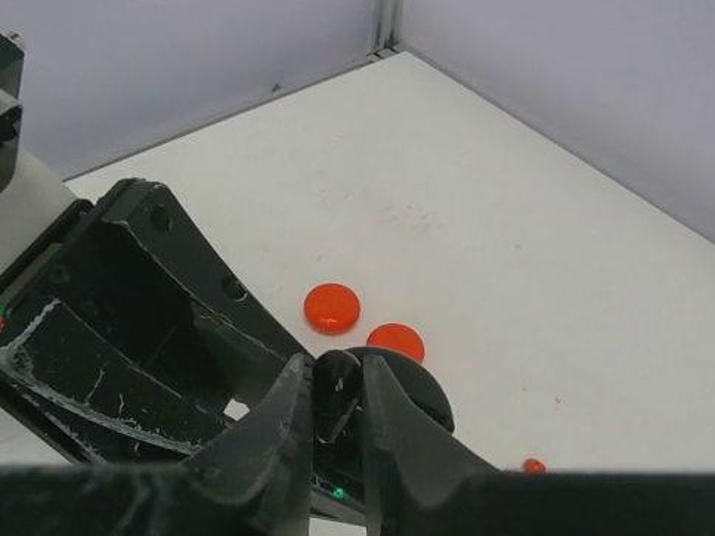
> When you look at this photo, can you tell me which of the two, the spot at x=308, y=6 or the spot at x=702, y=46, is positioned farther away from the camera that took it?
spot at x=308, y=6
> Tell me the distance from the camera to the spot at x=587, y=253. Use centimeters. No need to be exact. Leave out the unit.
59
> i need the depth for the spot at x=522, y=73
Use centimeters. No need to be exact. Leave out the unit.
73
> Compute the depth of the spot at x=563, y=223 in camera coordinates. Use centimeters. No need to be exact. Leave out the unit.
62
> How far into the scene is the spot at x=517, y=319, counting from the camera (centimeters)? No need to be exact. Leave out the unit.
52
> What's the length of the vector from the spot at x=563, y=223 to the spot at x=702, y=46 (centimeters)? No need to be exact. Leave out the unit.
21
